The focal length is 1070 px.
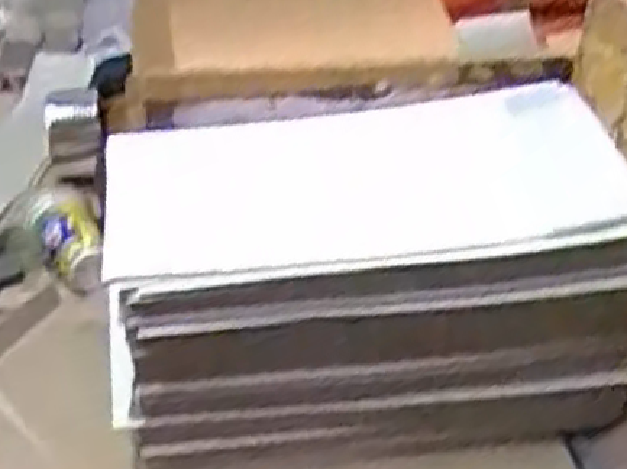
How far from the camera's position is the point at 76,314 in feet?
3.00

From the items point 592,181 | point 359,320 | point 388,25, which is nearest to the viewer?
point 359,320

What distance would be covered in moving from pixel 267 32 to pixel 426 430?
420 millimetres

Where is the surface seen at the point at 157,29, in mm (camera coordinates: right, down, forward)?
(-150, -196, 1015)

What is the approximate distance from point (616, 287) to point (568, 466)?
13.6 cm

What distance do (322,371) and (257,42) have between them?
38.6 centimetres

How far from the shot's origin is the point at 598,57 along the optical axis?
0.83m

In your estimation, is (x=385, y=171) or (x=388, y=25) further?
(x=388, y=25)

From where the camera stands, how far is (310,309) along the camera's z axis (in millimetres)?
721

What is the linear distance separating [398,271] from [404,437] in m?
0.14

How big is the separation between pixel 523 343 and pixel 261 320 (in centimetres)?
18.8

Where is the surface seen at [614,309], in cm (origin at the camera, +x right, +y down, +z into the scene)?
(21.0, 5.2, 76.0)

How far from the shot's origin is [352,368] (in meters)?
0.75

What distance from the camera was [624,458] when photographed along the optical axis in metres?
0.46

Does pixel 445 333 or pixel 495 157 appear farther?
pixel 495 157

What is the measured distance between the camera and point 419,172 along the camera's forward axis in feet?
2.89

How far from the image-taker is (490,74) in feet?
2.80

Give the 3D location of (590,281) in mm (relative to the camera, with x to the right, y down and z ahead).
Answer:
(190, 32, 747)

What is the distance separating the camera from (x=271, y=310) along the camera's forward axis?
2.350 feet

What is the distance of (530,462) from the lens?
31.00 inches

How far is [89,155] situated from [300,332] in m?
0.45

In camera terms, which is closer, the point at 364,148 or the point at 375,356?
the point at 375,356

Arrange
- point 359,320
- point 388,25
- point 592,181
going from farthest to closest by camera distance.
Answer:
point 388,25
point 592,181
point 359,320
